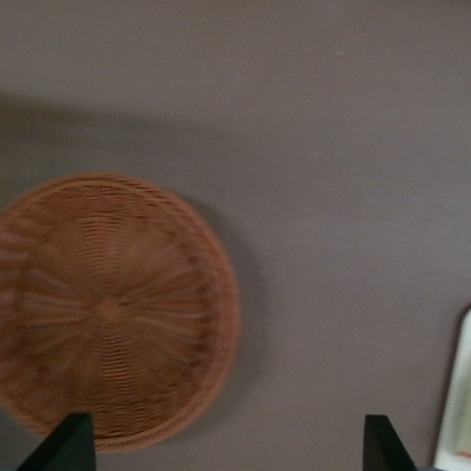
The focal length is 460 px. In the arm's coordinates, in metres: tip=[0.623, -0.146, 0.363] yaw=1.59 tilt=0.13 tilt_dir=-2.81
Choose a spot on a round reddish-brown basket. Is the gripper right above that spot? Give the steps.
Round reddish-brown basket: pixel (103, 294)
Going straight down, the gripper lands at: (267, 307)
Gap right in the image ≈ -0.183 m
Gap up in the image ≈ 0.017 m
Image right, in the arm's axes = (cos(yaw), sin(yaw)) = (cos(1.59), sin(1.59)) = (-0.019, 1.000)
Image up, in the arm's axes = (-sin(yaw), cos(yaw)) = (-1.000, -0.019)
Move = gap right * image right + gap up * image up = -0.183 * (-0.019, 1.000) + 0.017 * (-1.000, -0.019) = (-0.014, -0.183) m
New position = tip + move = (0.623, -0.146) + (-0.014, -0.183) = (0.609, -0.329) m
Distance to move = sqrt((-0.014)^2 + (-0.183)^2) = 0.184 m
Lined up (within 0.02 m)? 0.184 >= 0.02, so no
